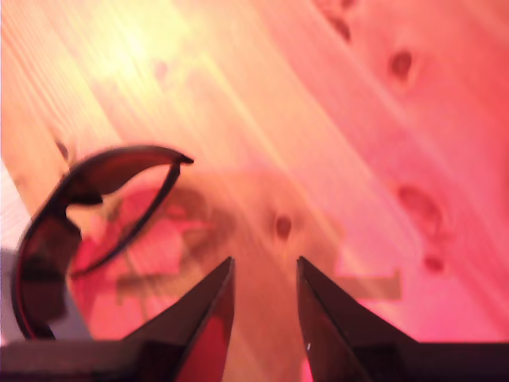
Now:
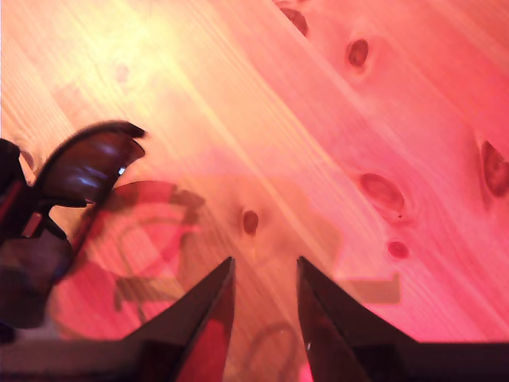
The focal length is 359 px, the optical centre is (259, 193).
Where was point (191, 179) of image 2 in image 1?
[225, 180]
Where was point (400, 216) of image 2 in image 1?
[437, 230]
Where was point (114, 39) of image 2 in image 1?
[155, 35]
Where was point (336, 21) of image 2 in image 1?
[379, 30]
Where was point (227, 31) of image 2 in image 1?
[268, 34]
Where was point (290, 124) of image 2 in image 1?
[328, 131]
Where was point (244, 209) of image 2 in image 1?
[277, 213]
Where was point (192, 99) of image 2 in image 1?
[229, 99]
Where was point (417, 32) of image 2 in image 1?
[461, 45]
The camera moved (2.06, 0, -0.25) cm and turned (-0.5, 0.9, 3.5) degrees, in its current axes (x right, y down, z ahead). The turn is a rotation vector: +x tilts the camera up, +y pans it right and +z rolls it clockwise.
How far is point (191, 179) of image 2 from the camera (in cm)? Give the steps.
In image 1: (225, 180)
Lens distortion: small
With the camera's turn undone = (225, 180) rotated by (0.5, -0.9, -3.5) degrees = (218, 179)
Disparity in x = 218 - 191 = 27 px
Pixels from centre = 218 - 259 = -41 px
Depth = (focal length * move right - pixels from centre * move ahead) / disparity = (359 * 2.06 - (-41) * (-0.25)) / 27 = (739.54 - 10.25) / 27 = 729.29 / 27 = 27.0 cm
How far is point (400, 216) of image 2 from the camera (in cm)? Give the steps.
In image 1: (437, 230)
Lens distortion: small
With the camera's turn undone = (437, 230) rotated by (0.5, -0.9, -3.5) degrees = (432, 216)
Disparity in x = 432 - 400 = 32 px
Pixels from centre = 432 - 259 = 173 px
Depth = (focal length * move right - pixels from centre * move ahead) / disparity = (359 * 2.06 - 173 * (-0.25)) / 32 = (739.54 - (-43.25)) / 32 = 782.79 / 32 = 24.5 cm
